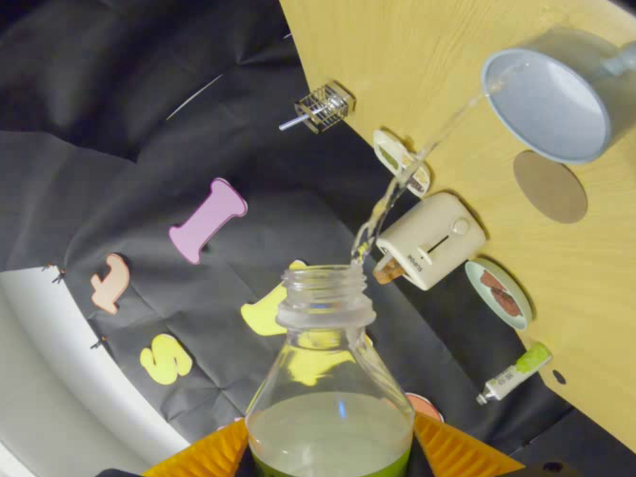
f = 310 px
> From this vantage point, how far off is the point at (481, 331)? (in meters) Just the number.
0.722
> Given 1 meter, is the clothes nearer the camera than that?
clothes not found
> Point to the cream toaster, then give the depth in meters.
(430, 241), 0.488 meters
> Where in the image do you see the green-capped tube, and how far from the camera (in meters)?
(516, 372), 0.496 meters
